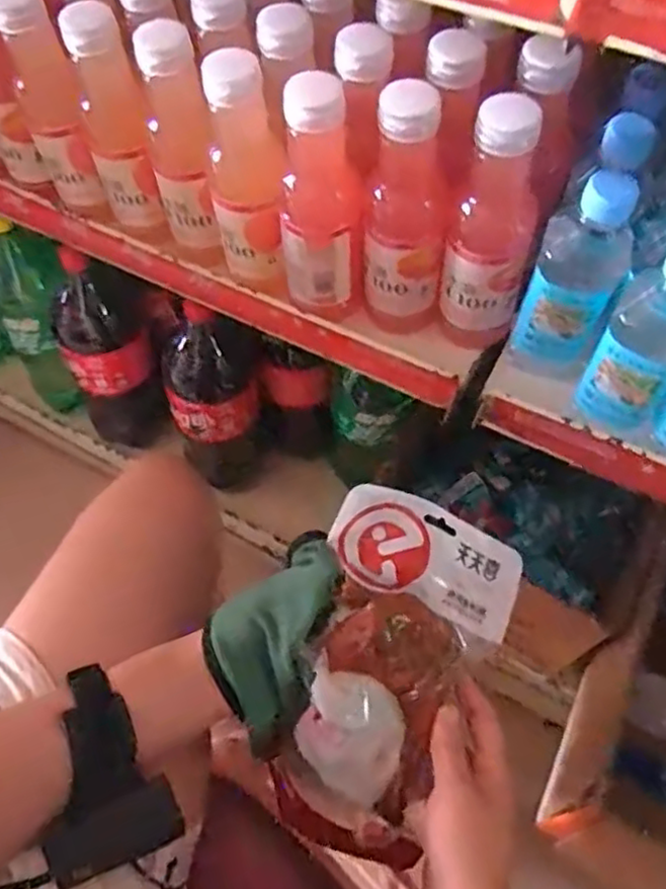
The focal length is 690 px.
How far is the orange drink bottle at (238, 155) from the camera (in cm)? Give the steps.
Opposite edges: (238, 48), (257, 289)
Actual size ≈ 18.6 cm
Apparent size = √((257 - 238)² + (289 - 48)²) = 242 px
Distance = focal length · actual size / apparent size = 690 · 18.6 / 242 = 53.0 cm
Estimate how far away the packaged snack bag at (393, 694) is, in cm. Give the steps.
Opposite edges: (440, 506), (325, 847)
Actual size ≈ 23.4 cm
Apparent size = √((440 - 325)² + (847 - 506)²) = 360 px
Distance = focal length · actual size / apparent size = 690 · 23.4 / 360 = 44.8 cm
